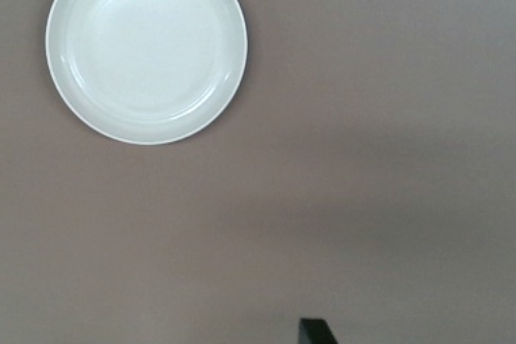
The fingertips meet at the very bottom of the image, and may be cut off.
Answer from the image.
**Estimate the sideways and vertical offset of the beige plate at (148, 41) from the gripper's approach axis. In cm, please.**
left 2.1 cm, up 11.5 cm

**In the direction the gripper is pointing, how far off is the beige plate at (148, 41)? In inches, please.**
15.2 in

